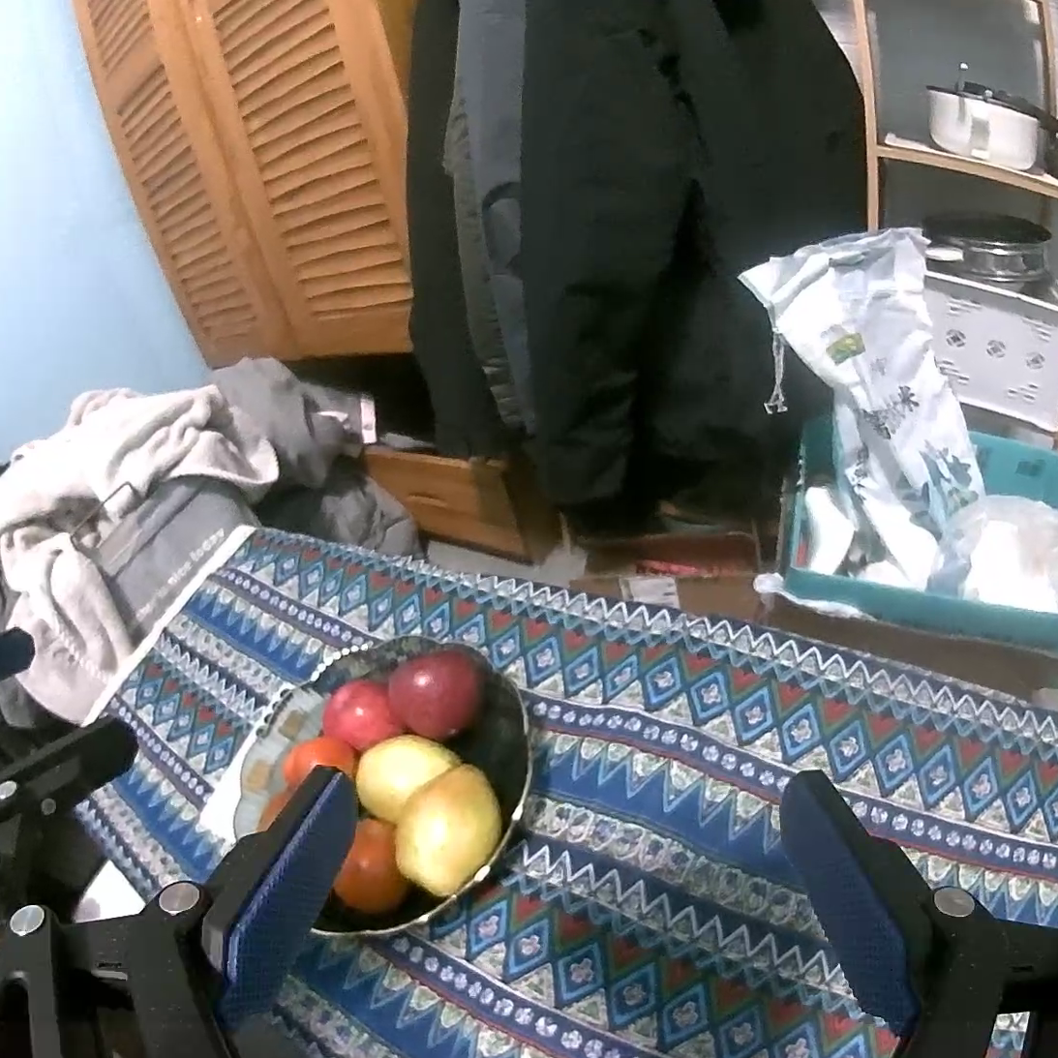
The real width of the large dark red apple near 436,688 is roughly 6.8 centimeters.
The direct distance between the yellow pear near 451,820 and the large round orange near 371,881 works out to 7.5 centimeters.
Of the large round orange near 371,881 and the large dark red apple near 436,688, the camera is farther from the large dark red apple.
